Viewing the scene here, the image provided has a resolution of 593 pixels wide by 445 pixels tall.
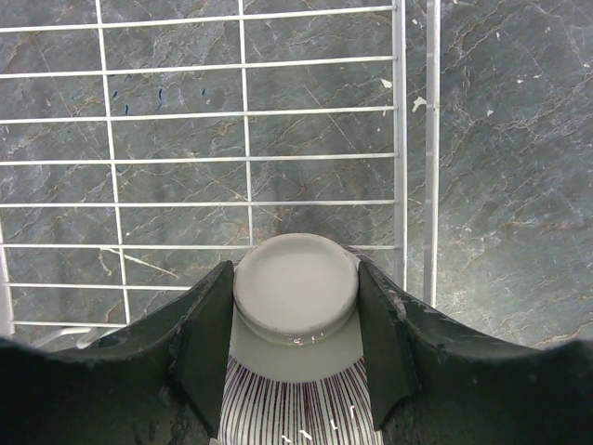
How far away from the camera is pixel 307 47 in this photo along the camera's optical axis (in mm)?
242

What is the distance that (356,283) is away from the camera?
13.7cm

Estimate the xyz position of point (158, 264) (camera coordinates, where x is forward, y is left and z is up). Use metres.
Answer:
(0.271, 0.103, -0.031)

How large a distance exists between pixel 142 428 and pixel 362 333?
0.090 meters

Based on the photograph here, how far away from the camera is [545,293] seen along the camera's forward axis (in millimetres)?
244

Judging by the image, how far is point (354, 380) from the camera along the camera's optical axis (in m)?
0.134

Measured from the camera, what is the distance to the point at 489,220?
0.242 meters

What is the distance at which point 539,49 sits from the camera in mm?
226

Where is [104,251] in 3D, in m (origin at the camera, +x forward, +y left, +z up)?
(0.275, 0.145, -0.022)

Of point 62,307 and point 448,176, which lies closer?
point 448,176

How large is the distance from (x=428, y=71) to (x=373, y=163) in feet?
0.228

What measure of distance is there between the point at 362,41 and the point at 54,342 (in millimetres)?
323

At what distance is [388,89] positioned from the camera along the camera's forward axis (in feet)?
0.785

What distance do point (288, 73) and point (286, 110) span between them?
2.4cm

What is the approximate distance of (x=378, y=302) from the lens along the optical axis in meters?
0.107

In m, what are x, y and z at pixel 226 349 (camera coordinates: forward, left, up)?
(0.126, 0.024, -0.044)

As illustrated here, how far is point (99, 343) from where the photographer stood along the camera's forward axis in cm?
7.6

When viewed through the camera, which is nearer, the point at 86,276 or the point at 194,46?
the point at 194,46

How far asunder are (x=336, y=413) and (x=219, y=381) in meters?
0.046

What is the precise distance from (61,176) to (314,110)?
194 mm

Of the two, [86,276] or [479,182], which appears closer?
[479,182]
